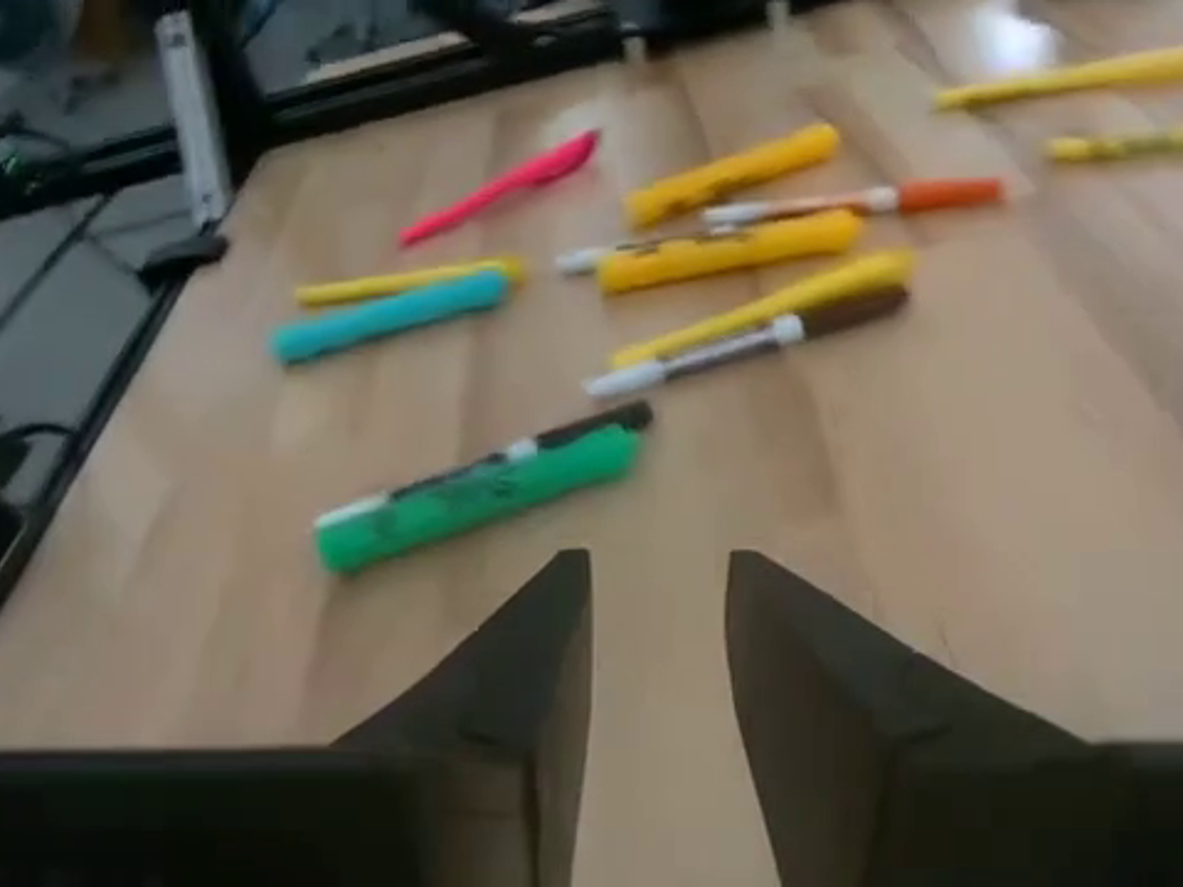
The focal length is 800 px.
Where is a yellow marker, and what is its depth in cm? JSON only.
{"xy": [802, 149], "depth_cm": 42.4}
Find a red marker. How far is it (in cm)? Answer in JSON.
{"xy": [565, 158], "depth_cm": 48.2}
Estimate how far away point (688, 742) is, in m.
0.223
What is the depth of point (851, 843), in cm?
6.8
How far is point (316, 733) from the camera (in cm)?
25.1
